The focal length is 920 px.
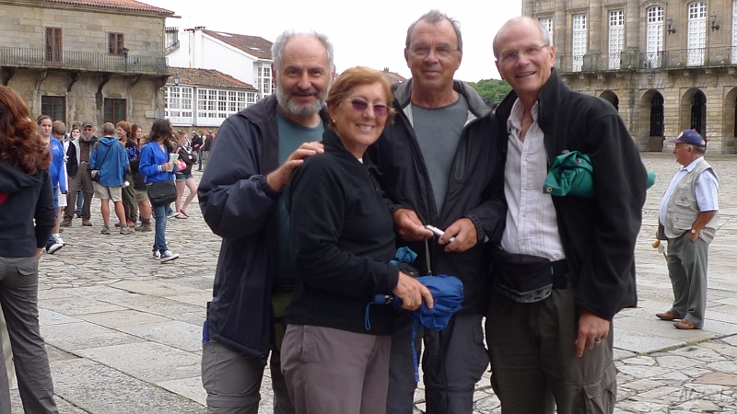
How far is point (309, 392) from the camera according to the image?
330 cm

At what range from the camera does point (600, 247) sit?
11.4ft

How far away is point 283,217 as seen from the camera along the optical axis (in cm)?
351

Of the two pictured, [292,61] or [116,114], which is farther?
[116,114]

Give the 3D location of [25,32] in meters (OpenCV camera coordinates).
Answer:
(-16.86, -8.58, 45.22)

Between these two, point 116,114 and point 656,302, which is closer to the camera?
point 656,302

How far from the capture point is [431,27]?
12.5 ft

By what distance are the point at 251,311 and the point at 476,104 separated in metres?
1.31

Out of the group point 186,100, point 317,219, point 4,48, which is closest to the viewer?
point 317,219

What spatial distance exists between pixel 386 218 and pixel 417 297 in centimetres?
33

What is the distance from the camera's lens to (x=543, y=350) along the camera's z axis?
147 inches

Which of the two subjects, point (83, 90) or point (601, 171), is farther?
point (83, 90)

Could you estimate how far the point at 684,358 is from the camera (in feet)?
22.7

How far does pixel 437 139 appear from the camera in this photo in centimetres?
388

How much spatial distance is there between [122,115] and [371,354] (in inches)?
1864

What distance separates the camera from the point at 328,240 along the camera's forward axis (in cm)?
319

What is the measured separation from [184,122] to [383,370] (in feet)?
200

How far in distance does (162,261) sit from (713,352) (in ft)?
24.3

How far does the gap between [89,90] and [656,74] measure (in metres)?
30.3

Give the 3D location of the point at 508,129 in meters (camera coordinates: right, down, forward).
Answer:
(0.59, -0.33, 3.86)

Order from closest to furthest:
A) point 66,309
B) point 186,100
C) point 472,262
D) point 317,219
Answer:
point 317,219 < point 472,262 < point 66,309 < point 186,100

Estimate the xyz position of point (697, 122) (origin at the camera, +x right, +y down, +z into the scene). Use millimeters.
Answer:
(18222, -4664, 50906)

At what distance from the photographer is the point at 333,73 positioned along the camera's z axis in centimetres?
373
